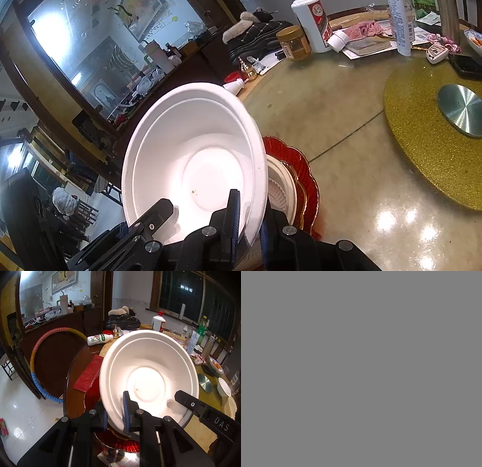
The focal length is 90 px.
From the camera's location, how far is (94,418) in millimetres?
74

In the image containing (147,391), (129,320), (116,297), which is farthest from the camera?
(116,297)

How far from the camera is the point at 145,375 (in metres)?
0.151

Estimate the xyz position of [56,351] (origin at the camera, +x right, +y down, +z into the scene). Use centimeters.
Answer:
(-67.9, -21.1, 89.0)

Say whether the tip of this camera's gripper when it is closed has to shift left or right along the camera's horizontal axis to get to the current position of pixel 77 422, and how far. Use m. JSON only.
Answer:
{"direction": "left", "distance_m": 0.034}

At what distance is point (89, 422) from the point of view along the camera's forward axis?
6.3 cm

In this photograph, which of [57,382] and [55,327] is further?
[57,382]

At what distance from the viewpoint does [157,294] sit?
1.126 m

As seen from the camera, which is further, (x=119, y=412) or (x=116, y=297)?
(x=116, y=297)

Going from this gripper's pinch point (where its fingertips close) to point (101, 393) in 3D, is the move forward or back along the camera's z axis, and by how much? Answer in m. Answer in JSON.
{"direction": "back", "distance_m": 0.043}

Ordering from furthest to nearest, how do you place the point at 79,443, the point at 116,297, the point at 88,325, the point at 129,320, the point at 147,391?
the point at 116,297 > the point at 88,325 > the point at 129,320 > the point at 147,391 > the point at 79,443

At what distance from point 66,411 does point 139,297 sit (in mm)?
1892

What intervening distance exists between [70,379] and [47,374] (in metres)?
0.819

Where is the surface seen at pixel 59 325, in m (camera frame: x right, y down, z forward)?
(-0.646, -0.510, 0.834)

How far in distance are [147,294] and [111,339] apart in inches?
58.10

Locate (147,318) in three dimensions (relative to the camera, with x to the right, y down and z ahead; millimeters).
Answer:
(581, -949, 1466)

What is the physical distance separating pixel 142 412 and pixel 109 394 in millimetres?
37

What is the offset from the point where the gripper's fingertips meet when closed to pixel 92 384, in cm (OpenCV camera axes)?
(-5.1, -0.2, 6.9)

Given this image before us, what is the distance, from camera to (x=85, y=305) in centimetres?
103.6

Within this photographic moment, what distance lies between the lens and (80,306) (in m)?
0.981

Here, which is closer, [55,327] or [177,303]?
[55,327]

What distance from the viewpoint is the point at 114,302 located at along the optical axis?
1.576 metres

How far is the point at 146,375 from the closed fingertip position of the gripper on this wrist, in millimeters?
61

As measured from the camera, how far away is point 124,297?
55.74 inches

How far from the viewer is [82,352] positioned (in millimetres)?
429

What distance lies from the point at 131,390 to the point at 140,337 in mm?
80

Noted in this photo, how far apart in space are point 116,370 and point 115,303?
200.4cm
